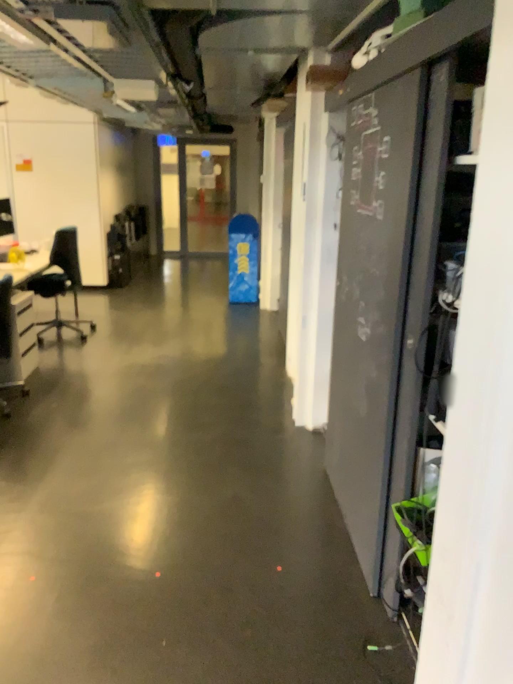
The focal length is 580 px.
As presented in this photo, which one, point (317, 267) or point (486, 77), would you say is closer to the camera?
point (486, 77)

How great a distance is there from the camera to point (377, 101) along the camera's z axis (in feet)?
6.94

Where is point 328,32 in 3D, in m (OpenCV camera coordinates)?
(0.32, -1.33, 2.53)

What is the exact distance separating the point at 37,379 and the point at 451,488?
3.61 m

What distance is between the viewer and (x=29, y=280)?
458 cm

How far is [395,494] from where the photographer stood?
205cm

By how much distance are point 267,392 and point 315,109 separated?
6.60 feet

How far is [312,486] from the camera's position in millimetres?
2996

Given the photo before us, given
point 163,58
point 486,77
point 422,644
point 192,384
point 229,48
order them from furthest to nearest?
1. point 192,384
2. point 163,58
3. point 229,48
4. point 422,644
5. point 486,77

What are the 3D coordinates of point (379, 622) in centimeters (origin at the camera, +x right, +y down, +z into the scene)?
(45, 105, 209)

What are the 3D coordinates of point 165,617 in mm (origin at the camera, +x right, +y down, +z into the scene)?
(-328, 1034, 2105)

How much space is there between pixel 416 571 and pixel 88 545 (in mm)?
1388

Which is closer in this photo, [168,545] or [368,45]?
[368,45]

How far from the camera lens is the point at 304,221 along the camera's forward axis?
11.0 ft

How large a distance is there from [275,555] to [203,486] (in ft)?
2.16

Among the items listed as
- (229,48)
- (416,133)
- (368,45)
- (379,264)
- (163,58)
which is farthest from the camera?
(163,58)

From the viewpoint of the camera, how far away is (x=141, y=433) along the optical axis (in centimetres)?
355

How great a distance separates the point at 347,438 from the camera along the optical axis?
8.60 ft

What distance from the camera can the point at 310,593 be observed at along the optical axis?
2.23 m

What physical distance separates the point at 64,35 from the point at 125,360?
2794mm

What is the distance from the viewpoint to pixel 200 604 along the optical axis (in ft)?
7.13

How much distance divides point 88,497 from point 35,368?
75.1 inches
